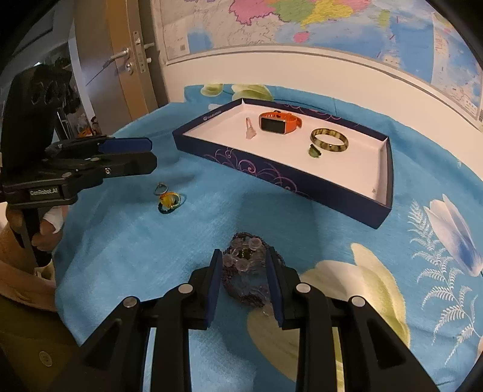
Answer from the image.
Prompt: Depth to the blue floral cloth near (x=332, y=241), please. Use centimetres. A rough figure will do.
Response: About 15 cm.

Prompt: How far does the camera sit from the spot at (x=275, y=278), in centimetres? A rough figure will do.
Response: About 9 cm.

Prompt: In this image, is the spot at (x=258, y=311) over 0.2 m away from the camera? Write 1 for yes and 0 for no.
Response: 0

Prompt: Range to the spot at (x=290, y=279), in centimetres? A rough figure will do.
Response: About 9 cm.

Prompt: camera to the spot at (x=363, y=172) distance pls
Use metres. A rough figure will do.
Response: About 0.20 m.

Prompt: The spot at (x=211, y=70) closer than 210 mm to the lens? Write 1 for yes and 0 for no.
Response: 0

